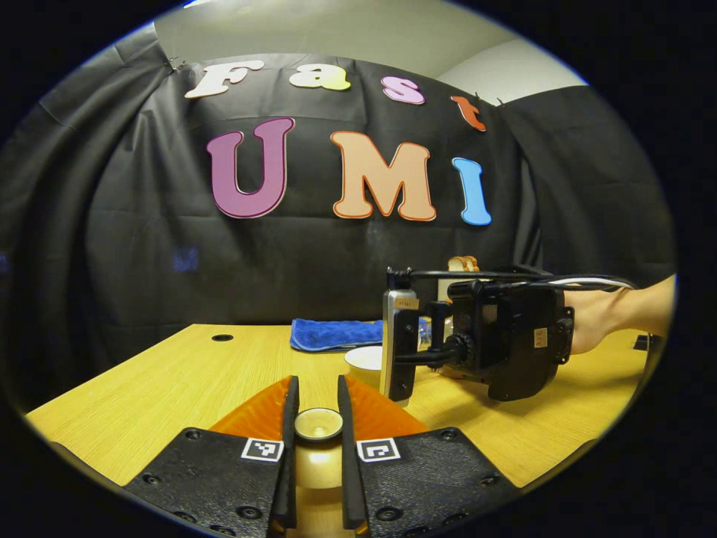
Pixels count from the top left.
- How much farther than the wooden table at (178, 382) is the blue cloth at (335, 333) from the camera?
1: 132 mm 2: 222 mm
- 2
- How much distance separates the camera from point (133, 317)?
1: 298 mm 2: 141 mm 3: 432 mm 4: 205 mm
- 3
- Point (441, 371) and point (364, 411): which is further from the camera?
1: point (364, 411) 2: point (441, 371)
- 2
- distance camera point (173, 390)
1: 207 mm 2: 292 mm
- 1
